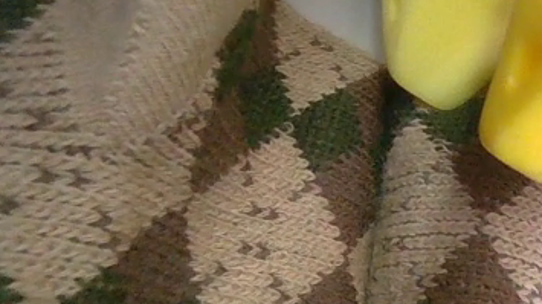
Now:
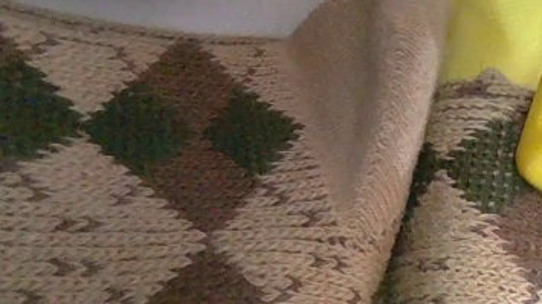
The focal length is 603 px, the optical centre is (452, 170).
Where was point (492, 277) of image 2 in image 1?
moved
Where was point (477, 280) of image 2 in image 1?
moved
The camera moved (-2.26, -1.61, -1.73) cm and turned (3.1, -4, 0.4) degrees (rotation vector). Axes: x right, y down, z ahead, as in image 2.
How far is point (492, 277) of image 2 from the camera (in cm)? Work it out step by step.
Match in image 1: it moved, so can't triangulate
Depth: about 8.8 cm
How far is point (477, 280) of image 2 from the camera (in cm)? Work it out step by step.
Match in image 1: it moved, so can't triangulate
Depth: about 8.7 cm
